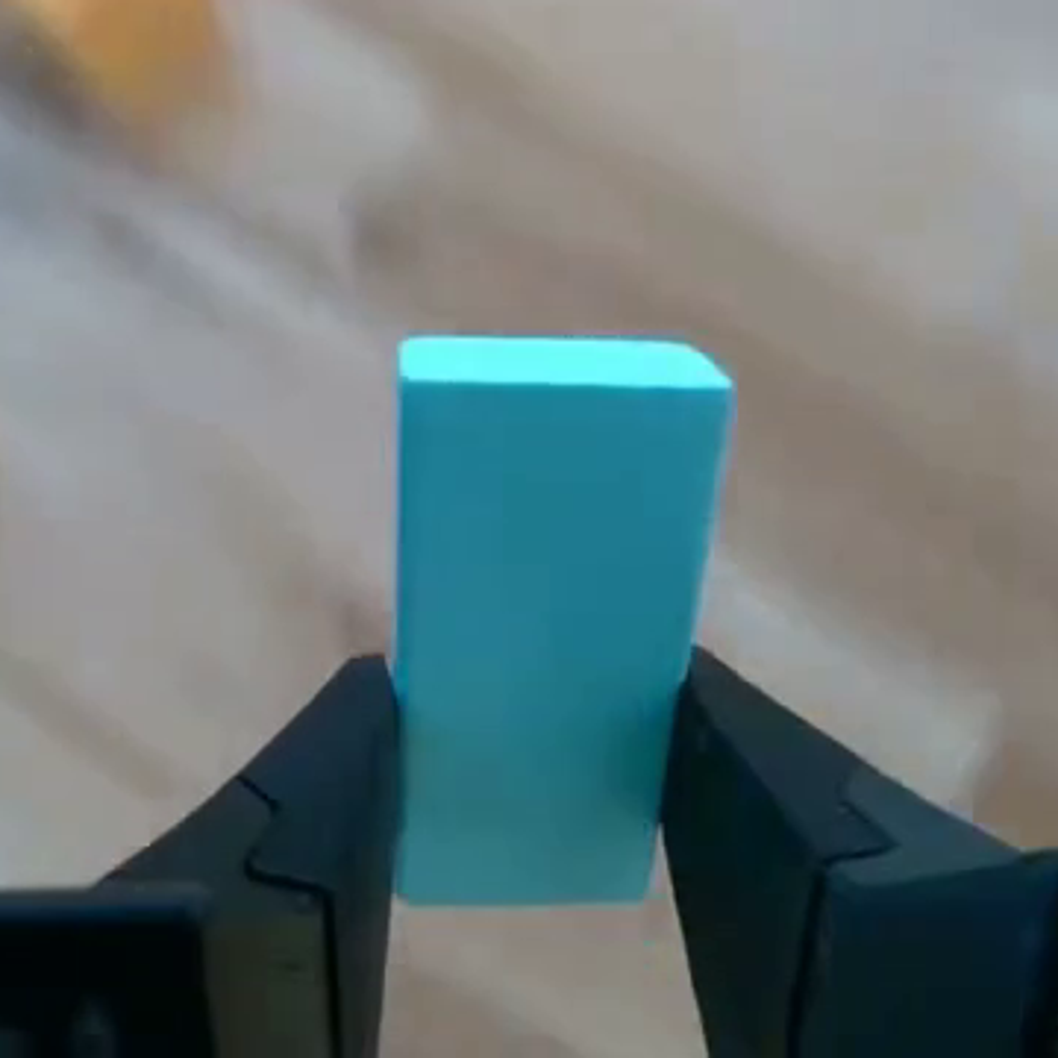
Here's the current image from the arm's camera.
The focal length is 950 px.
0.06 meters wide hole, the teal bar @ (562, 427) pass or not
Yes
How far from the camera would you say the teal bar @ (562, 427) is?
8.3 centimeters
